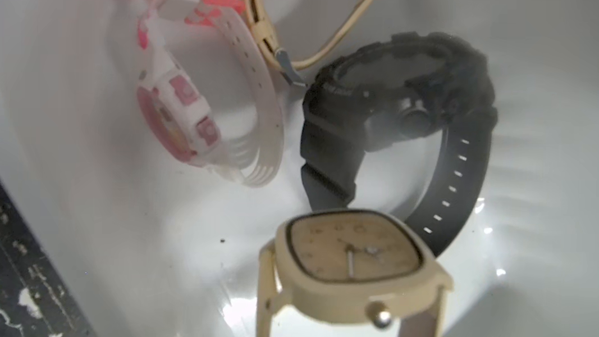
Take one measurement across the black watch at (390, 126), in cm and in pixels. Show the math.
Real span ≈ 7.2 cm
Opposite edges: (305, 97), (487, 161)
Span in the image = √((487 − 305)² + (161 − 97)²) = 193 px
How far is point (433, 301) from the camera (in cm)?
7.9
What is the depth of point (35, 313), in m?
0.127
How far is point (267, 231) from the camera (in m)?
0.147
